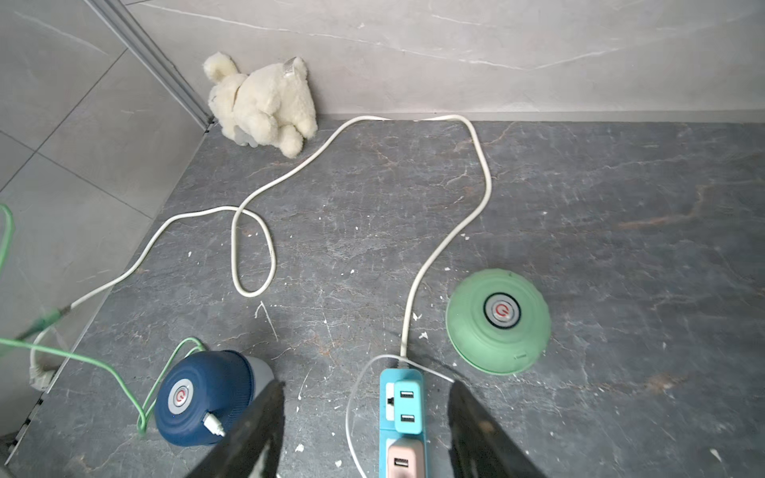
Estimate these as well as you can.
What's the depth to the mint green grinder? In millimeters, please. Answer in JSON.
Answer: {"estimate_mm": 227}
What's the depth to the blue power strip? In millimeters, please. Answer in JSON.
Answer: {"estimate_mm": 281}
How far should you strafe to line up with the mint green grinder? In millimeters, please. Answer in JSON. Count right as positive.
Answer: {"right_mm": 109}
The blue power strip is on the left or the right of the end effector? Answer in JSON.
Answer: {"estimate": "right"}
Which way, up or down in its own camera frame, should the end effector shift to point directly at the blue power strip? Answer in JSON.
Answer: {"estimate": "down"}
